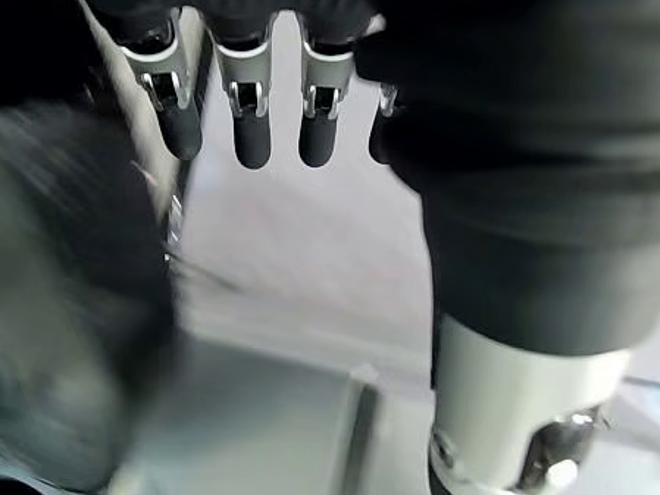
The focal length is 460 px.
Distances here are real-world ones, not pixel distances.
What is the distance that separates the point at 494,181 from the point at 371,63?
24mm

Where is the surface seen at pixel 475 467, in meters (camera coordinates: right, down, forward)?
(0.030, 0.045, 0.095)

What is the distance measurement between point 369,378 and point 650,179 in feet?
0.754

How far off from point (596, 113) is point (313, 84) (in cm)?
11.5

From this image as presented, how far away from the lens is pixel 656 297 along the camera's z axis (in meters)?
0.066

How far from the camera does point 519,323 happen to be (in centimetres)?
6.9

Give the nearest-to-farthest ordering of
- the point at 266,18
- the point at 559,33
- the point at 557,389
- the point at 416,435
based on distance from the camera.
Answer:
the point at 559,33 → the point at 557,389 → the point at 266,18 → the point at 416,435

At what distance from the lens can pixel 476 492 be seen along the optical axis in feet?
0.328

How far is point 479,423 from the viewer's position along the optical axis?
0.280 ft

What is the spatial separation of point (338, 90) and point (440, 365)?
0.102 m

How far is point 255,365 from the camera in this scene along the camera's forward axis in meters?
0.294

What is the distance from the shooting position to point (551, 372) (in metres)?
0.072

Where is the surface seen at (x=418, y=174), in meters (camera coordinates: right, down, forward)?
(0.012, -0.010, 0.066)

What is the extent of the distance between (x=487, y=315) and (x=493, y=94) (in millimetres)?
33

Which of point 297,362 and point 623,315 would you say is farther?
point 297,362

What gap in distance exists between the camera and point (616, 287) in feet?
0.205

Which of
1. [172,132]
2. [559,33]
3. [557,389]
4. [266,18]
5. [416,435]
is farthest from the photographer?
[416,435]

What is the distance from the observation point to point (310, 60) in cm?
13.9

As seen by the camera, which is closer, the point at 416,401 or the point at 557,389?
the point at 557,389

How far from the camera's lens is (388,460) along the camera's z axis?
250mm

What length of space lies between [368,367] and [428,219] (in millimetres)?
220

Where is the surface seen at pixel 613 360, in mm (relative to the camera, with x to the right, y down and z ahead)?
(44, 18, 73)

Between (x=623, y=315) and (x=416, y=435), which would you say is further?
(x=416, y=435)
